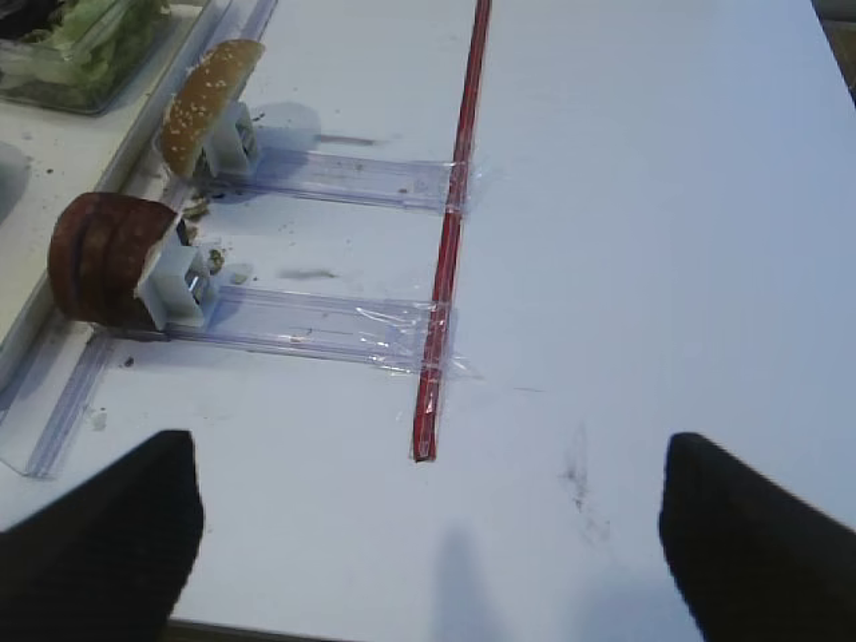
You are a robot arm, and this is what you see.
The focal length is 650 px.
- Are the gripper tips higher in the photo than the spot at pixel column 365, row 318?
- Nope
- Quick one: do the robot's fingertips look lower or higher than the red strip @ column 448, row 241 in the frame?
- Lower
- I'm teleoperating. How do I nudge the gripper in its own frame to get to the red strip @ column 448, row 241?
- Right 12 millimetres, down 32 millimetres and forward 262 millimetres
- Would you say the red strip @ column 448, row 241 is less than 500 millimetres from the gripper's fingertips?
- Yep
